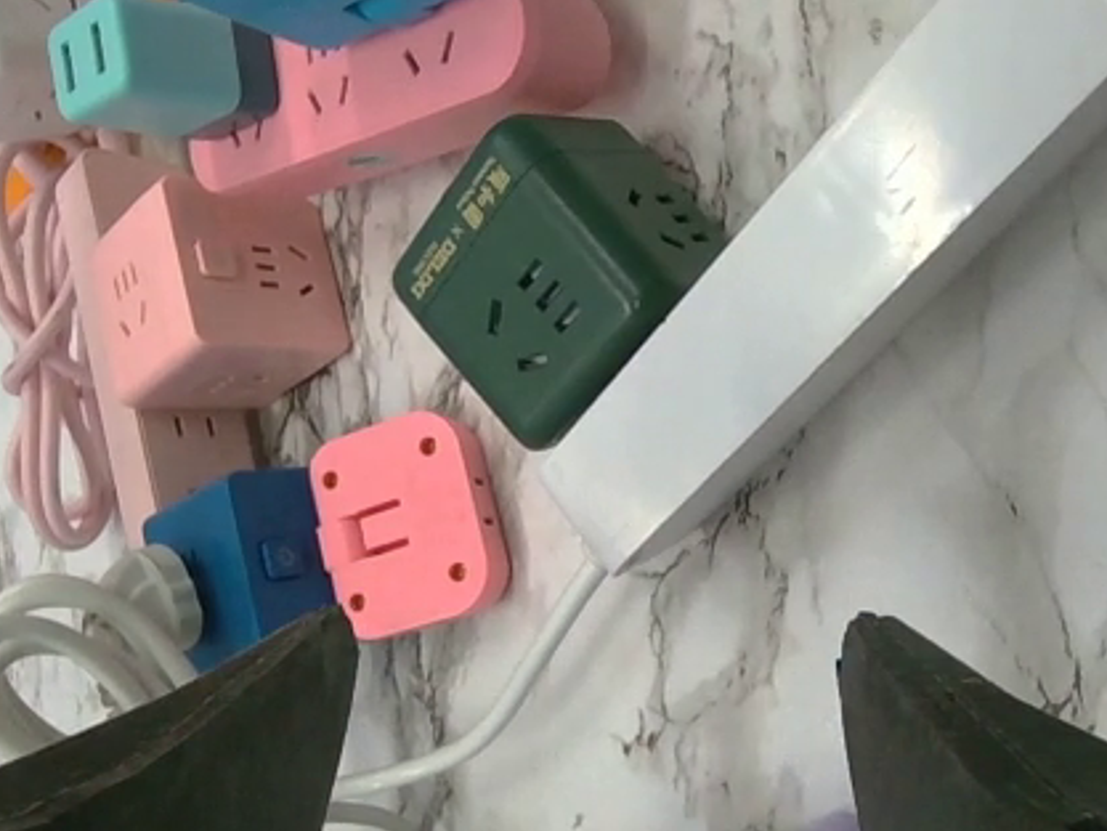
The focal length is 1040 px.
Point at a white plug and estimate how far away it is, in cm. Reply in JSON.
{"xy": [1060, 22], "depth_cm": 16.9}
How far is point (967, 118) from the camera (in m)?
0.179
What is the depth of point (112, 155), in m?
0.389
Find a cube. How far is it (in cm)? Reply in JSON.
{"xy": [566, 242], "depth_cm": 22.5}
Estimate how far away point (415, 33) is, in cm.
25.6
